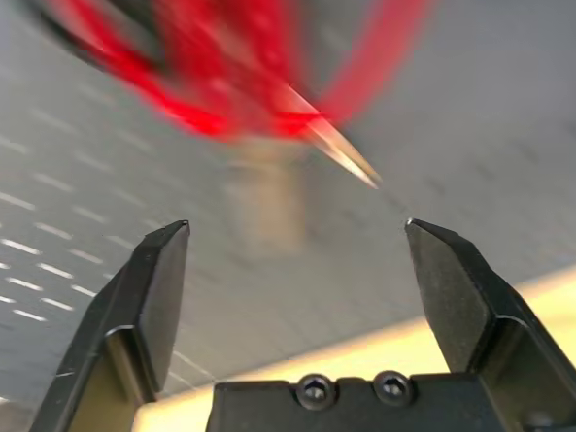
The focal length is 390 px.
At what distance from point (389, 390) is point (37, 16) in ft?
0.618

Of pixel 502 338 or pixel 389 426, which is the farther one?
pixel 502 338

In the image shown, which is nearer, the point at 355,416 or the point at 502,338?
the point at 355,416

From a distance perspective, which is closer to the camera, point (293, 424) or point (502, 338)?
point (293, 424)

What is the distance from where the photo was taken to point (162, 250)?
99 mm

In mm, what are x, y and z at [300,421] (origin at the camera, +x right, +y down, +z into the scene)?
(2, 31, 58)

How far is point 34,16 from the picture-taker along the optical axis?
0.157 metres

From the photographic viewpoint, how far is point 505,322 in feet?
0.263

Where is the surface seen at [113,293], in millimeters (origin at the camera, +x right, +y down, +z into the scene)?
(-39, 17, 84)

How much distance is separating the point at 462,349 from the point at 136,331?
0.249 ft

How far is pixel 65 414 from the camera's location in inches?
2.37

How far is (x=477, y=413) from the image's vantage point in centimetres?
6.0

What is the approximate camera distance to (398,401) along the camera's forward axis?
6.0 centimetres

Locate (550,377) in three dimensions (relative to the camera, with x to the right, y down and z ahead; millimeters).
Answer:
(49, 30, 71)

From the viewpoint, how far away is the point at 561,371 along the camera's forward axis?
0.227 ft

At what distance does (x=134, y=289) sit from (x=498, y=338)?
8.1 cm

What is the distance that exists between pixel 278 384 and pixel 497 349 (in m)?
0.053

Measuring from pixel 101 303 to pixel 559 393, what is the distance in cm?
9.2

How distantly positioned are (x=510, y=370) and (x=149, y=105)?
177 millimetres

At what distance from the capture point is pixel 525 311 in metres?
0.082

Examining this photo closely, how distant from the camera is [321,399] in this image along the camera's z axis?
0.199 feet
